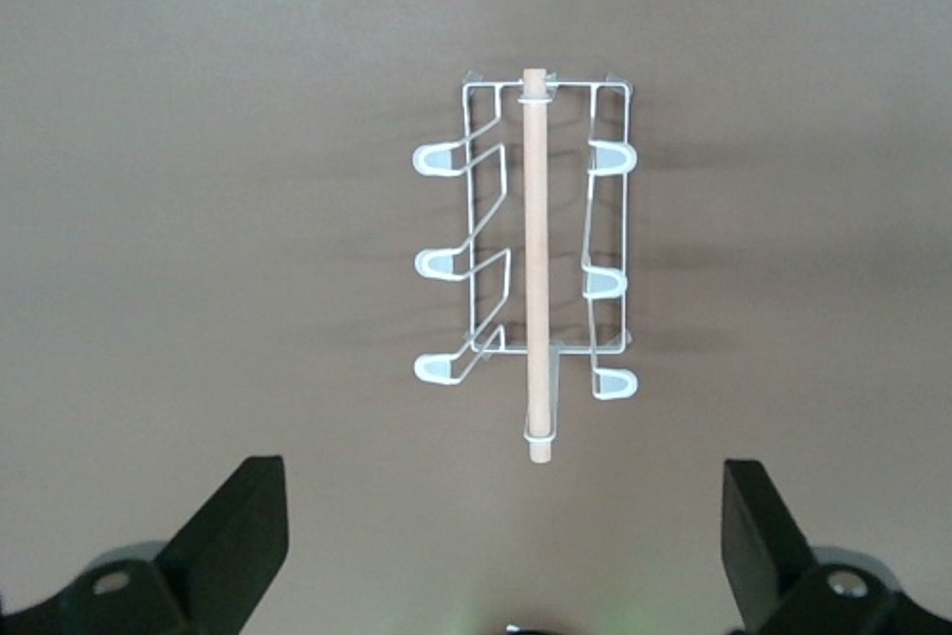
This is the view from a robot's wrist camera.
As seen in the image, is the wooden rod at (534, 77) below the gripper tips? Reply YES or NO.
NO

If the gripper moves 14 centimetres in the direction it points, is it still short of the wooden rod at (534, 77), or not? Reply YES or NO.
YES

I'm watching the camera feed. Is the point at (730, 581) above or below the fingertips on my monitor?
below

